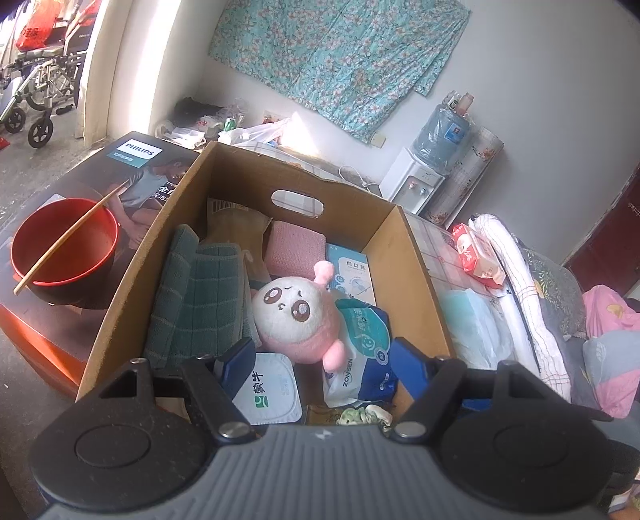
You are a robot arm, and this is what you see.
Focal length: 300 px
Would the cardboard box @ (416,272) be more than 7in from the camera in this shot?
yes
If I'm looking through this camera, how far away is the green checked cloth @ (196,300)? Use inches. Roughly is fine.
~11in
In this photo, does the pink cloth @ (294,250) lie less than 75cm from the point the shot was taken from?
yes
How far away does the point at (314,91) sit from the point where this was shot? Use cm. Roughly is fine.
~165cm
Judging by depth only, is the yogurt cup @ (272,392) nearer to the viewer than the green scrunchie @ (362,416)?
yes
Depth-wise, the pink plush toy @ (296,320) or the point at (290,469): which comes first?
the point at (290,469)
